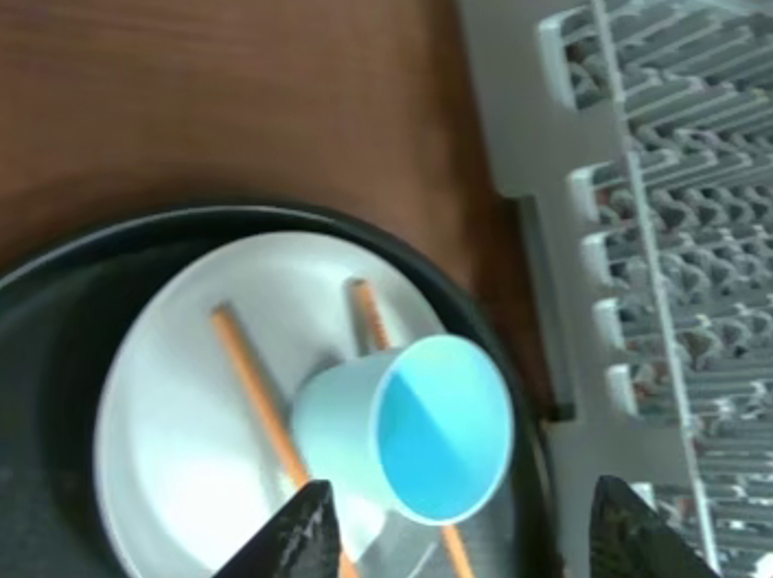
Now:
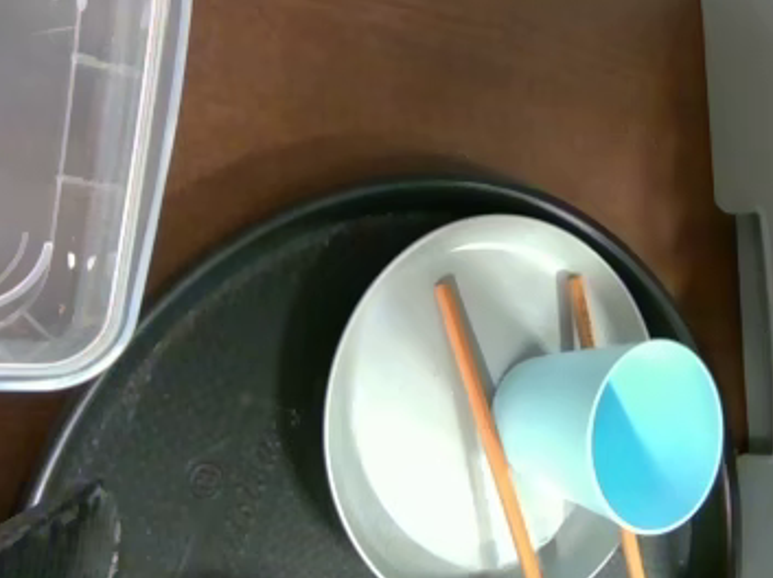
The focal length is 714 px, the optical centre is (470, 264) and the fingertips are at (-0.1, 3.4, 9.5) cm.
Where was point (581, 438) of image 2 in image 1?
[367, 445]
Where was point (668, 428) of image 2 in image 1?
[461, 416]
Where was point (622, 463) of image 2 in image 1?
[419, 459]
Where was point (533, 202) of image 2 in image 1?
[303, 216]
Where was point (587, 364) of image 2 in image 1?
[369, 370]
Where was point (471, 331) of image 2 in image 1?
[258, 353]
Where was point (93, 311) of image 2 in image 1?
out of view
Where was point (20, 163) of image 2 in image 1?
out of view
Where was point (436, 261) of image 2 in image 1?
[209, 290]
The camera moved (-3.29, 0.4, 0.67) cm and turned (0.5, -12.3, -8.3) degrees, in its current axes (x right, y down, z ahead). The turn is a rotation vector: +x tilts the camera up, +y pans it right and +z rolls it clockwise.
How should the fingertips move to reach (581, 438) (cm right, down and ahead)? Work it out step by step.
Same point in image 1: (367, 445)
Lens distortion: small
Corrected for the turn = (367, 445) rotated by (-0.5, 12.3, 8.3) degrees = (495, 444)
Disparity in x = 495 − 581 = -86 px
Pixels from centre = 495 − 470 = 25 px
Depth = (focal length × move right − pixels from centre × move ahead) / disparity = (714 × (-3.29) − 25 × 0.67) / (-86) = (-2349.06 − 16.75) / (-86) = -2365.81 / (-86) = 27.5 cm
Right of the camera = (x − centre x) × depth / focal length = (581 − 470) × 27.5 / 714 = 4.3 cm
Down from the camera = (y − centre y) × depth / focal length = (438 − 264) × 27.5 / 714 = 6.7 cm
From the fingertips = (right, down, depth) − fingertips = (4.3, 6.7, 27.5) − (-0.1, 3.4, 9.5) = (4.4, 3.3, 18.0) cm
If I closed now, would that point be between the fingertips? no
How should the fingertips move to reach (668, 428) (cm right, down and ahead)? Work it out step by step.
Same point in image 1: (461, 416)
Lens distortion: small
Corrected for the turn = (461, 416) rotated by (-0.5, 12.3, 8.3) degrees = (593, 434)
Disparity in x = 593 − 668 = -75 px
Pixels from centre = 593 − 470 = 123 px
Depth = (focal length × move right − pixels from centre × move ahead) / disparity = (714 × (-3.29) − 123 × 0.67) / (-75) = (-2349.06 − 82.41) / (-75) = -2431.47 / (-75) = 32.4 cm
Right of the camera = (x − centre x) × depth / focal length = (668 − 470) × 32.4 / 714 = 9.0 cm
Down from the camera = (y − centre y) × depth / focal length = (428 − 264) × 32.4 / 714 = 7.4 cm
From the fingertips = (right, down, depth) − fingertips = (9.0, 7.4, 32.4) − (-0.1, 3.4, 9.5) = (9.1, 4.0, 22.9) cm
If I closed now, would that point be between the fingertips? no
